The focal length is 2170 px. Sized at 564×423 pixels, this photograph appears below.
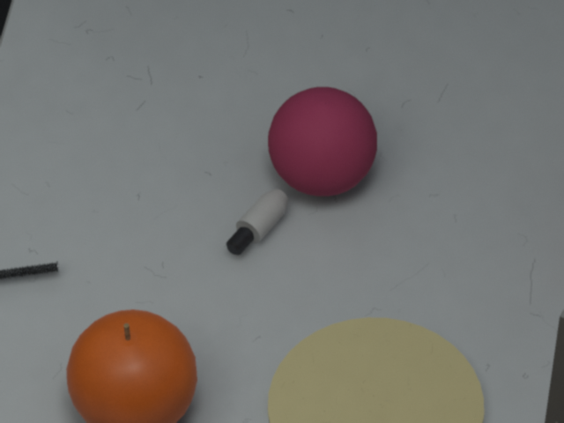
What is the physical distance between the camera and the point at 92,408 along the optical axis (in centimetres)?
100.4

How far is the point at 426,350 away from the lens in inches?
41.84

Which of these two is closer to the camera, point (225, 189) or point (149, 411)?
point (149, 411)

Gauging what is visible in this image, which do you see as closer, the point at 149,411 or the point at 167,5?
the point at 149,411

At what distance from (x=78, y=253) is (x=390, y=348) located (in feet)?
0.56

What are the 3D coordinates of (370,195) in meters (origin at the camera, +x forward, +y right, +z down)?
(1.133, 0.046, -0.009)

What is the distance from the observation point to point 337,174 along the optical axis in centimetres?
109.8

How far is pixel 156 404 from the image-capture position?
1000mm

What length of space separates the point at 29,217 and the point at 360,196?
173mm

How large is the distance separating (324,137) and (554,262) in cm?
13.4

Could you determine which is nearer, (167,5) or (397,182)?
(397,182)

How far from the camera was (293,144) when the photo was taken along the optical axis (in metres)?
1.09

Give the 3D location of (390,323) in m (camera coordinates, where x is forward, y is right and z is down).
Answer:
(1.074, 0.054, 0.056)

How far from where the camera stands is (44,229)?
1.12 m

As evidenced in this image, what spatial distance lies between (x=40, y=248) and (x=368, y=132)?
0.18 m

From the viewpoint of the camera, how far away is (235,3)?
1226mm

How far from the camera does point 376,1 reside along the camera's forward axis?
48.26 inches
